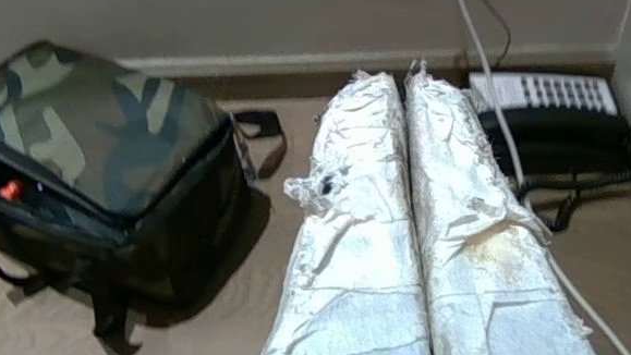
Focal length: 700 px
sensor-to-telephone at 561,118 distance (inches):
35.4
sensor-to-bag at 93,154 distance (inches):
30.8
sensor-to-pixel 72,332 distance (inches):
33.1
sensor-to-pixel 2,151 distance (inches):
31.3
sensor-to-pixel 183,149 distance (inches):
30.8
